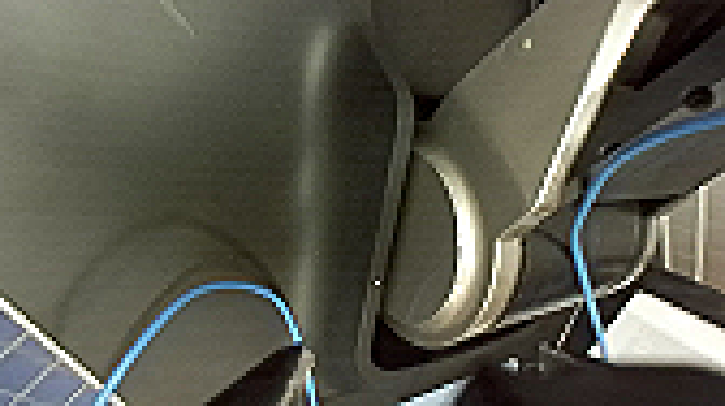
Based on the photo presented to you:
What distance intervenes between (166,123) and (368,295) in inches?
5.29

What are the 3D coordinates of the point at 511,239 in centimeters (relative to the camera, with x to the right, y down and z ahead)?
(6.9, 1.2, 17.2)

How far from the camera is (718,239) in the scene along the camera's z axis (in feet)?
3.954

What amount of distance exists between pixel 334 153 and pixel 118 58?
0.345 ft

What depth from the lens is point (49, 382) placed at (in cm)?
47.7

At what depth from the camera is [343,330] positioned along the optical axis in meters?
0.230

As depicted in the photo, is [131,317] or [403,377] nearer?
[131,317]

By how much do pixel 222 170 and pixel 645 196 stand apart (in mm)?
214

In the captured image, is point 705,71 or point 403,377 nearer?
point 705,71

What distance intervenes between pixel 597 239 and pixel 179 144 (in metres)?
0.223

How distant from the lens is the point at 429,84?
0.290m

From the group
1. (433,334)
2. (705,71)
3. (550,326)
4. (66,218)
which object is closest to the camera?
(705,71)

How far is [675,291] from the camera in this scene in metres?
0.758

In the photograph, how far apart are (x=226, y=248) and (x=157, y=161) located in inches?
2.13

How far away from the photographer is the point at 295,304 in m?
0.230

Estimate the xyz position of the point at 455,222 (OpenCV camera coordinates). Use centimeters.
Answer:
(4.6, 0.4, 18.0)

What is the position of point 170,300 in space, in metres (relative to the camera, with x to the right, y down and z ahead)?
(-0.093, 0.043, 0.191)

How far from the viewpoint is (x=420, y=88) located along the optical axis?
0.287 meters

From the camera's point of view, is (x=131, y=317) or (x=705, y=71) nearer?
(x=705, y=71)

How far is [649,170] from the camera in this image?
16.7 centimetres

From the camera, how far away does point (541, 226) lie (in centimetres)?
18.1

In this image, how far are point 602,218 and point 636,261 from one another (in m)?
0.064

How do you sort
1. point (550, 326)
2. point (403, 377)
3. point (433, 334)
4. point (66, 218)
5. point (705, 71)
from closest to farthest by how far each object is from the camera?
point (705, 71) → point (66, 218) → point (433, 334) → point (403, 377) → point (550, 326)
